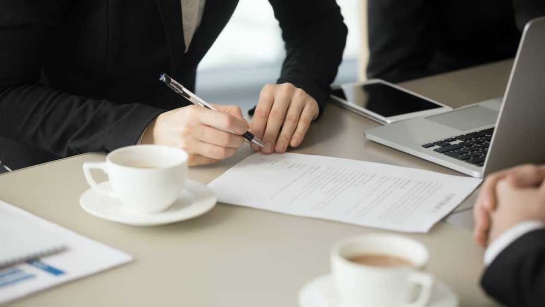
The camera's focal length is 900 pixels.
Prompt: How far does the white saucer @ (x=175, y=212) extend at its longest? Write numbers in words.
Response: fourteen centimetres

Prompt: Tell me how long the white coffee cup @ (x=142, y=176) is, end to end. Write numbers in words.
Response: ten centimetres

Prompt: how long is the silver pen @ (x=203, y=104) actually, not in the image
Write numbers in words.
Response: fifteen centimetres

Prompt: Who is nearer to the camera, the paper page @ (x=343, y=190) or the tablet?
Response: the paper page

